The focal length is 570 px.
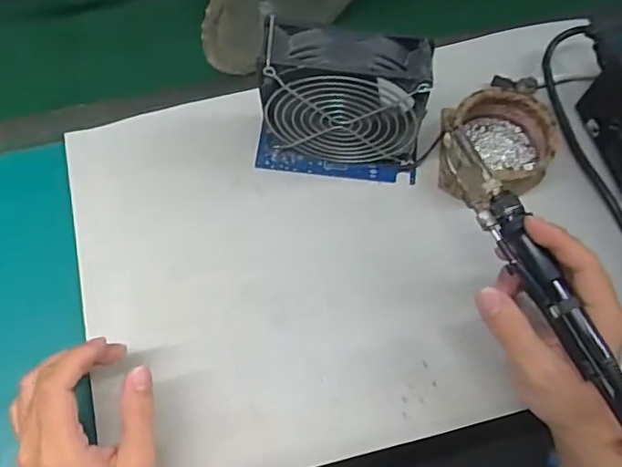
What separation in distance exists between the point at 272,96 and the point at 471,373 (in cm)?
25.1

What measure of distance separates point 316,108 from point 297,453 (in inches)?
9.80

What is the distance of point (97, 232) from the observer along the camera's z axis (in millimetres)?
460

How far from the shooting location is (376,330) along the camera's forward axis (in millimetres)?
438

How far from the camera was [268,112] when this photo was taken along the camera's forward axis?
1.413 feet

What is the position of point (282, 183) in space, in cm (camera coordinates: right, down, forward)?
(-2.4, -4.2, 47.9)

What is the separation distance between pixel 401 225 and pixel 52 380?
28.0cm

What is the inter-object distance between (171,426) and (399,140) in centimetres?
27.3

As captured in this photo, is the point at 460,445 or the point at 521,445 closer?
the point at 521,445

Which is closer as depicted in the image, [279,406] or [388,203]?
[279,406]

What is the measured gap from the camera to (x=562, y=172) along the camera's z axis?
525 millimetres

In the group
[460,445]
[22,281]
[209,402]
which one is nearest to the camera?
[209,402]

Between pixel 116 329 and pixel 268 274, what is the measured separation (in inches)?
4.83

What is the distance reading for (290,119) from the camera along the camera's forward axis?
43.4 cm

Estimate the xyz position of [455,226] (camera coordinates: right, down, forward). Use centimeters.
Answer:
(11.5, -0.5, 45.4)

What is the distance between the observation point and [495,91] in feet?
1.497

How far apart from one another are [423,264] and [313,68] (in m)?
0.179

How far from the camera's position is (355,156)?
469mm

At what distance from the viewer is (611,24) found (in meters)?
0.460

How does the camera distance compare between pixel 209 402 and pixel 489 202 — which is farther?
pixel 209 402

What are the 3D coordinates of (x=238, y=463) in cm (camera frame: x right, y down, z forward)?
(-5.1, 16.2, 40.1)

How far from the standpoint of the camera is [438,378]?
0.426 m

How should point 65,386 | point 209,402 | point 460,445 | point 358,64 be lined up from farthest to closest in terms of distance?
point 460,445
point 209,402
point 358,64
point 65,386
